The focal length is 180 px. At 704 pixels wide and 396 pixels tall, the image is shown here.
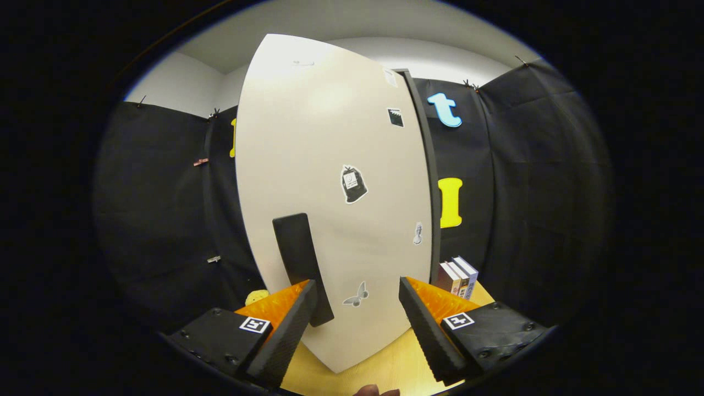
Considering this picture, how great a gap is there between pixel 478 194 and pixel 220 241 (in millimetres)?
1578

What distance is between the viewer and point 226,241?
2.797 ft

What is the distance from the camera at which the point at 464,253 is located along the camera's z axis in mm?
963

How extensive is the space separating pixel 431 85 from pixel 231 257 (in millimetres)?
1740

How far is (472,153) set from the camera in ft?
2.874

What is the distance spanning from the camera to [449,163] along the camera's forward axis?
89.7 centimetres

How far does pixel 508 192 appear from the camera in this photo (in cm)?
80.9

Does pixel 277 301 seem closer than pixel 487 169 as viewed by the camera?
Yes

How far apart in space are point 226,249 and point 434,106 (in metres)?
1.582

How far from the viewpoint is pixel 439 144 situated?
0.884m

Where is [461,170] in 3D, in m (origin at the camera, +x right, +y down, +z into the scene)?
(0.598, -0.230, 0.898)

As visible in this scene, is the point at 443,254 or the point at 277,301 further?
the point at 443,254

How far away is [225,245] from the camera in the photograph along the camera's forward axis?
0.846 meters

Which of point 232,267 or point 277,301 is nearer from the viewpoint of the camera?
point 277,301

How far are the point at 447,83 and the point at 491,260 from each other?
54.76 inches

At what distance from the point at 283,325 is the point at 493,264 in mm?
1310

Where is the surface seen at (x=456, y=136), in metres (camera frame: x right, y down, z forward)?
(0.583, -0.460, 0.869)

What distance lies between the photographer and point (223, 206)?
846mm

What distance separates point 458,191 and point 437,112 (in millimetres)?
546

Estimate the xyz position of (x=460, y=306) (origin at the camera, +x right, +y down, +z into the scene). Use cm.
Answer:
(6.7, 7.5, 8.4)

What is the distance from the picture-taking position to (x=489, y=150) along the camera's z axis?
2.839 feet
